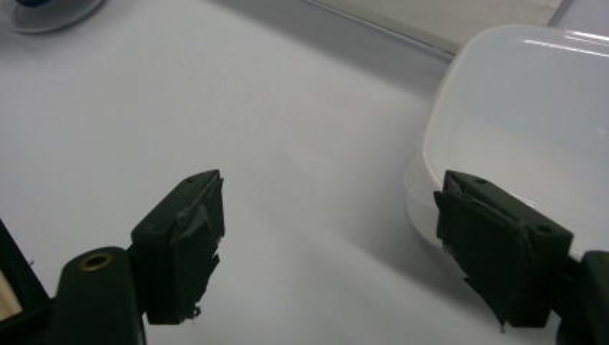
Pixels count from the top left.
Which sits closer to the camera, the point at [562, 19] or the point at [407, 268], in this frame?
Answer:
The point at [407, 268]
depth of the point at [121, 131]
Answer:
24.4 cm
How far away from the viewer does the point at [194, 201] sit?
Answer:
7.9 cm
